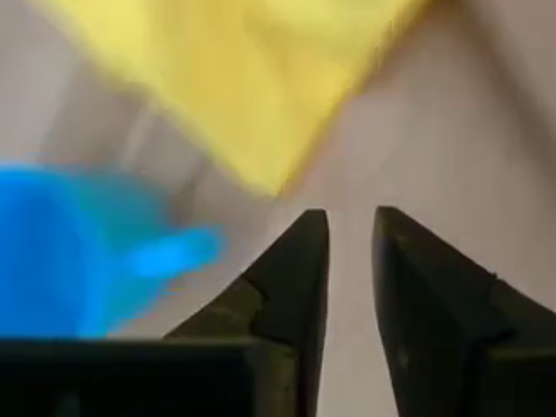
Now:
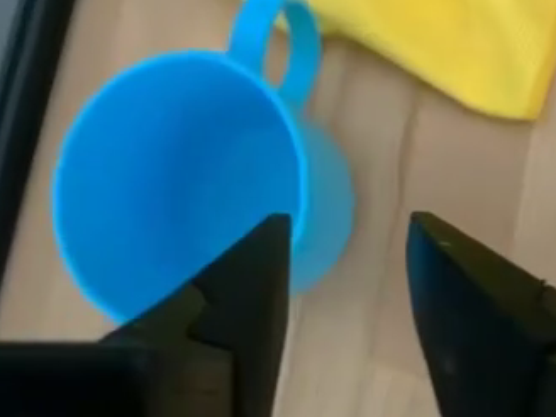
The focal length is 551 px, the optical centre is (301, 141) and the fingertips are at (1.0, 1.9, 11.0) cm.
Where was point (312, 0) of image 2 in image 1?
[135, 64]
